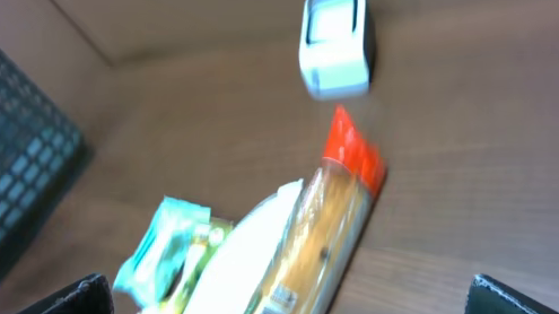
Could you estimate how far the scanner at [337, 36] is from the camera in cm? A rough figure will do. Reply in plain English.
The depth of the scanner at [337, 36] is 47 cm.
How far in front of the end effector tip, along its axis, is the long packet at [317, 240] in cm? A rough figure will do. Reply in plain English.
In the pointing direction, the distance still to close between the jaws and the long packet at [317, 240] is 19 cm.
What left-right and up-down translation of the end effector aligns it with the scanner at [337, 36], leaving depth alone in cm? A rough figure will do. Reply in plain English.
The gripper is lined up with the scanner at [337, 36] once it moves 6 cm to the right and 2 cm up.
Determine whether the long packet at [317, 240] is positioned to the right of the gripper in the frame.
Yep.
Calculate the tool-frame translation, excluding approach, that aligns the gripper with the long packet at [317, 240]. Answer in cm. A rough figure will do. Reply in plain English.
To line the gripper up with the long packet at [317, 240] in its own frame, it should move 3 cm to the right and 12 cm down.
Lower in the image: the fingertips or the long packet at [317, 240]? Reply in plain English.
The fingertips are lower in the image.
